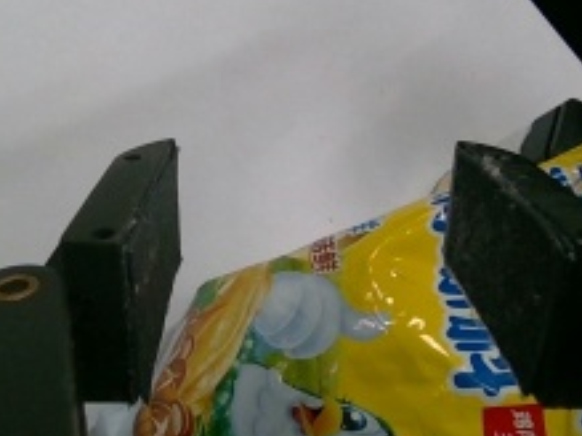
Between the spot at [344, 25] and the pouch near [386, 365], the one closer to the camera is the pouch near [386, 365].
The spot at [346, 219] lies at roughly 29.6 cm from the camera.
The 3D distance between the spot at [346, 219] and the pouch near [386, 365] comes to 15.8 cm.
